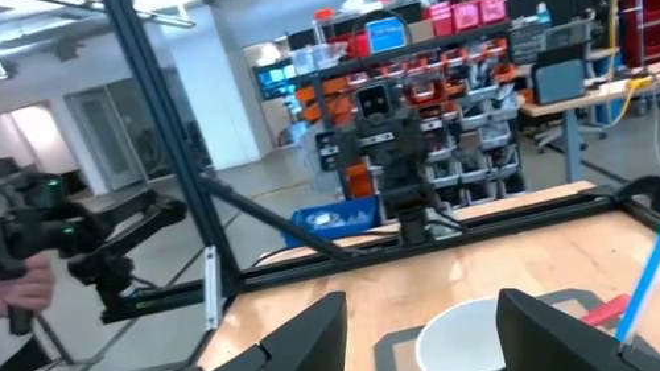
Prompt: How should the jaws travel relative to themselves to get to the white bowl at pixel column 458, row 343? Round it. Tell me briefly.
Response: Should be 0.08 m right, 0.22 m down and 0.30 m forward.

